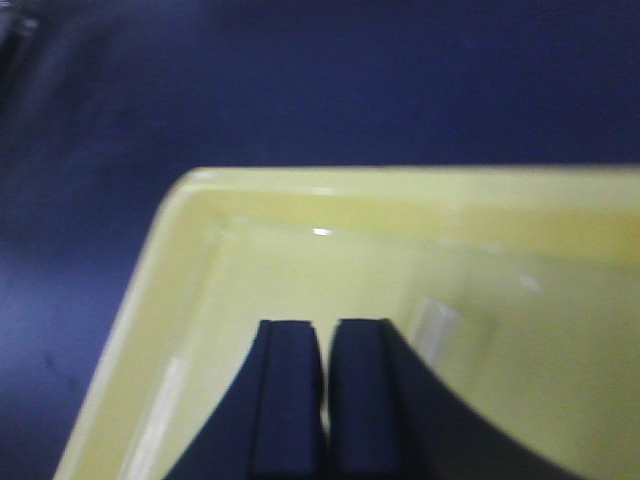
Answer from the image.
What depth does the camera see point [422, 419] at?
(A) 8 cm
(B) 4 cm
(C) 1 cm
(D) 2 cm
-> (A) 8 cm
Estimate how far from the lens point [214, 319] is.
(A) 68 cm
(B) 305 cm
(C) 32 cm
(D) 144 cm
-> (C) 32 cm
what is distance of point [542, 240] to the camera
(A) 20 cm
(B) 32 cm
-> (A) 20 cm
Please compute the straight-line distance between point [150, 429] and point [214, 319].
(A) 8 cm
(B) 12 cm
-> (A) 8 cm
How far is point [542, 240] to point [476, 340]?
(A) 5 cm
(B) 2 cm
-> (A) 5 cm
